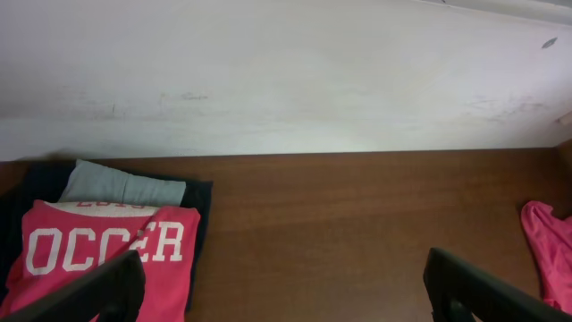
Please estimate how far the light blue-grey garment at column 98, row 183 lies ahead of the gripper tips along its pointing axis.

271 mm

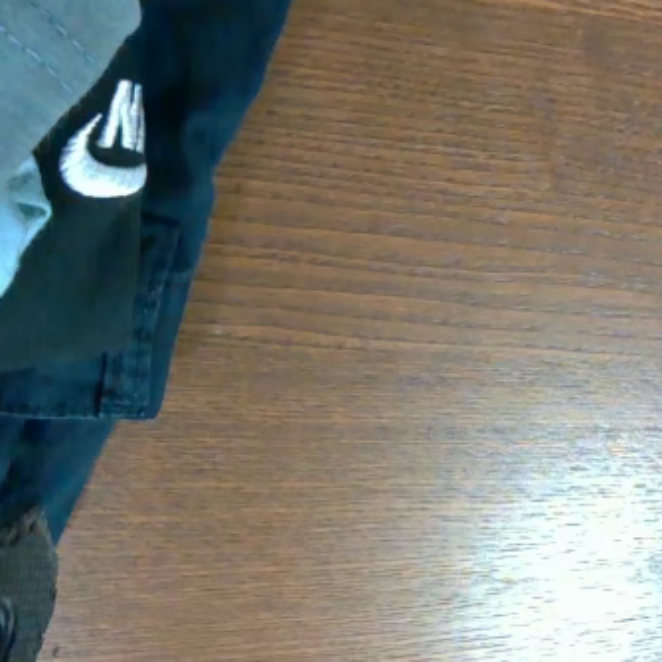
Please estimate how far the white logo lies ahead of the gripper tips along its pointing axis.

58 mm

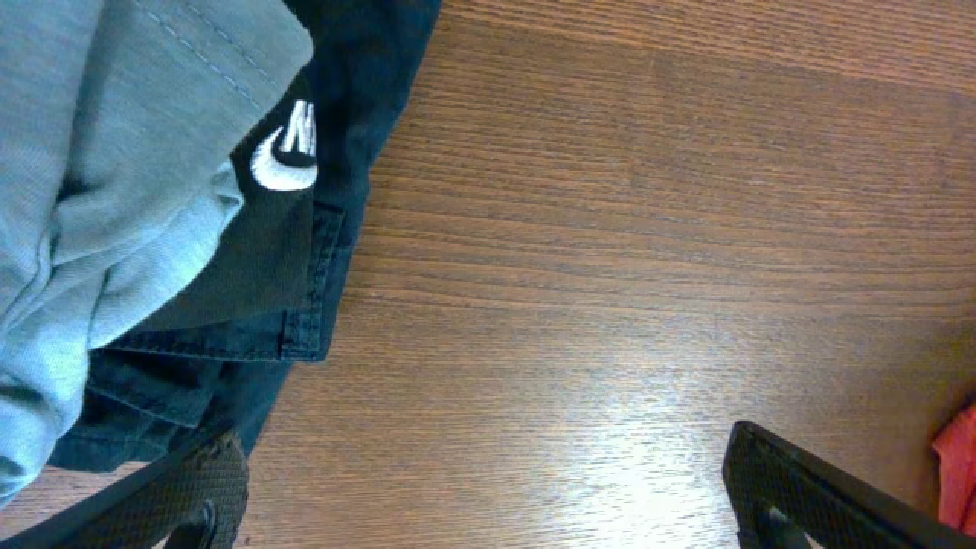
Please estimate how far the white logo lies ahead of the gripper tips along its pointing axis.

58 mm

